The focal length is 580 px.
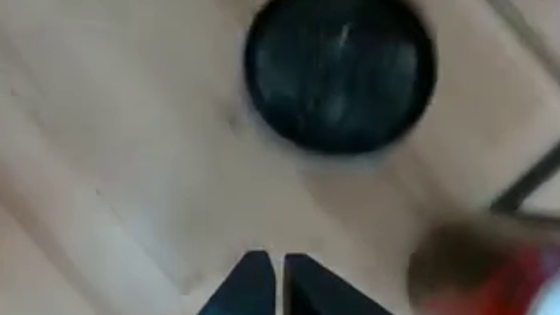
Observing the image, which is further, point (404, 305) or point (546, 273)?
point (404, 305)

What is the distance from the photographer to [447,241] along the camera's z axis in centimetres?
28.9

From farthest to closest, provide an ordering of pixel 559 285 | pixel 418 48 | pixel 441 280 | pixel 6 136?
pixel 6 136 > pixel 441 280 > pixel 559 285 > pixel 418 48

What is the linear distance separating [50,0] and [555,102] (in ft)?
0.92

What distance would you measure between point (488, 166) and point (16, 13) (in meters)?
0.27

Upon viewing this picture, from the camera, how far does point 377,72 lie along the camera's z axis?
0.17 m

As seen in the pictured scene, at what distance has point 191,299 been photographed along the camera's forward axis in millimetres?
309

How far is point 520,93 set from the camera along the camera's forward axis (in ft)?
1.07

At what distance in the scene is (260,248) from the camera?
312mm

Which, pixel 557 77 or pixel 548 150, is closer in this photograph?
pixel 557 77

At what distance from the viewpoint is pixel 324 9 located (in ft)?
0.54

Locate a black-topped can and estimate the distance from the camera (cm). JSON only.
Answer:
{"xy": [340, 64], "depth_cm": 16.4}

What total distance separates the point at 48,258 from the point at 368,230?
175 millimetres

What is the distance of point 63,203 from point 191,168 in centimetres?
7.3

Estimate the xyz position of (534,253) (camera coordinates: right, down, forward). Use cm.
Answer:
(9.4, 3.6, 22.0)

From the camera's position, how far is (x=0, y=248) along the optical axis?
0.993 feet

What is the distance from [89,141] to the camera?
0.31 m

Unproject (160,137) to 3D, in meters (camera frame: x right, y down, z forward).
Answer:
(-0.065, -0.010, 0.311)
